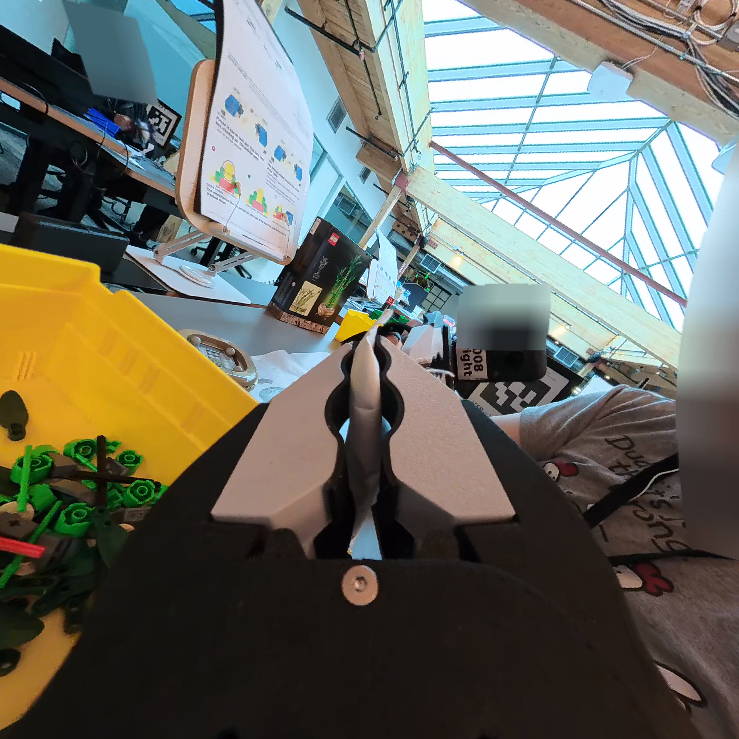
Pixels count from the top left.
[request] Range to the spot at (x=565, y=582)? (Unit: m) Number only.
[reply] 0.054
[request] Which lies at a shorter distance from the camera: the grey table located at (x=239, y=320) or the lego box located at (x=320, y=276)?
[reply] grey table
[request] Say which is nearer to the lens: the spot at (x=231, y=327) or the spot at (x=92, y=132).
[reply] spot at (x=231, y=327)
